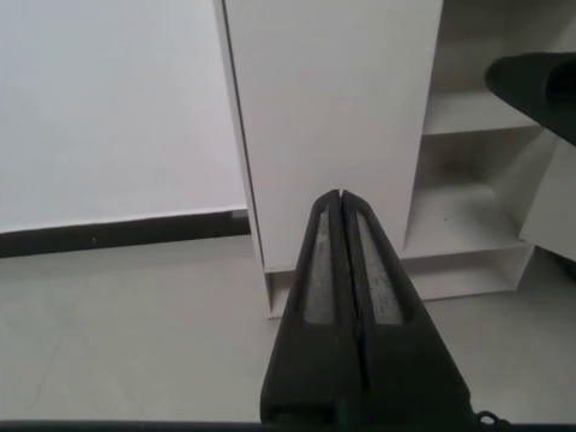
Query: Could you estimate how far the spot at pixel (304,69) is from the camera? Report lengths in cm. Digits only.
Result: 40.3
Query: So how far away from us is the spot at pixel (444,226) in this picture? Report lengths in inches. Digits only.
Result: 25.3
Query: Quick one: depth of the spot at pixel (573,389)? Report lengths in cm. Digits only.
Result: 54.5
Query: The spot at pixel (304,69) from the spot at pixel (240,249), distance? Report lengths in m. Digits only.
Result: 0.442
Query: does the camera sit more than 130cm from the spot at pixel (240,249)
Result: no
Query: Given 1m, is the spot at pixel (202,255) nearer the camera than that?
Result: yes
